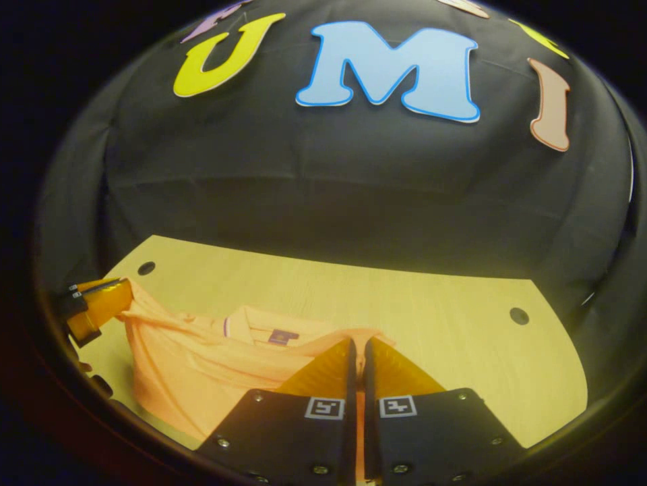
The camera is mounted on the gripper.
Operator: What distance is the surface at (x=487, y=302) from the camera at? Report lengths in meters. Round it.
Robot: ~0.32 m
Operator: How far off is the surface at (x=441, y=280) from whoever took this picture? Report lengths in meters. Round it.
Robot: ~0.39 m
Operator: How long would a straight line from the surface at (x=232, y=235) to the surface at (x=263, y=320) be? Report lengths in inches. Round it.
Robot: ~11 in
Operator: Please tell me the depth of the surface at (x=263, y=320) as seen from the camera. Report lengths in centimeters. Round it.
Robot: ~29 cm
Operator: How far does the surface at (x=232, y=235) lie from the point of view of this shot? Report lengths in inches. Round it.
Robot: ~20 in
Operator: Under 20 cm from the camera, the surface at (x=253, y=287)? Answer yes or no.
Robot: no
